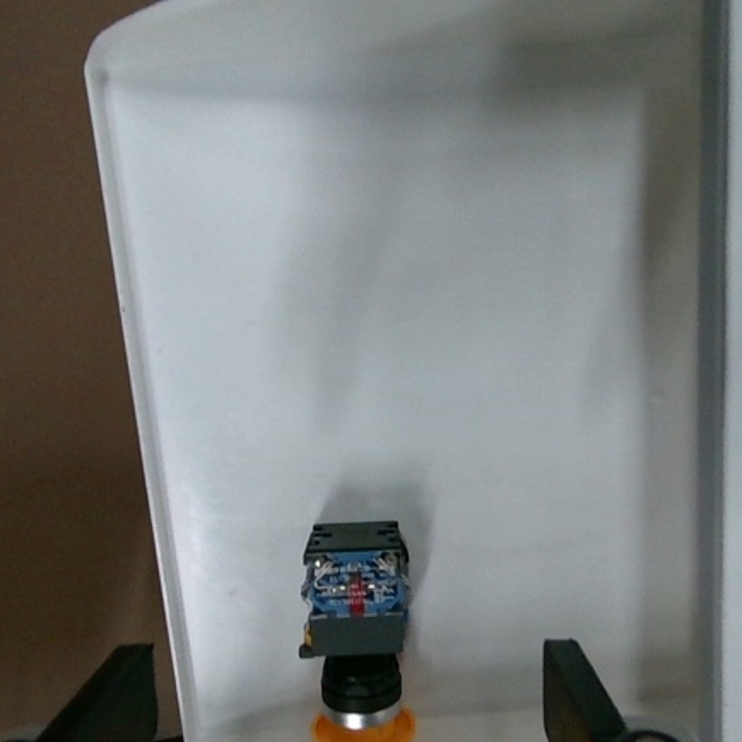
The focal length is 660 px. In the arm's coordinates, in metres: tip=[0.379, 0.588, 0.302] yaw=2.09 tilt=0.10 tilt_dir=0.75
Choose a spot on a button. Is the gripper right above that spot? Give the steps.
Button: pixel (354, 624)
Spot straight below the gripper: (354, 553)
Gap right in the image ≈ 0.000 m
Gap up in the image ≈ -0.022 m
Image right, in the arm's axes = (cos(yaw), sin(yaw)) = (cos(2.09), sin(2.09)) = (-0.496, 0.868)
Image up, in the arm's axes = (-sin(yaw), cos(yaw)) = (-0.868, -0.496)
Move = gap right × image right + gap up × image up = 0.000 × (-0.496, 0.868) + (-0.022) × (-0.868, -0.496) = (0.019, 0.011) m
Goal = tip + move = (0.379, 0.588) + (0.019, 0.011) = (0.398, 0.599) m
Distance to move = √(0.019² + 0.011²) = 0.022 m
Lined up (within 0.02 m)? 0.022 ≥ 0.02, so no
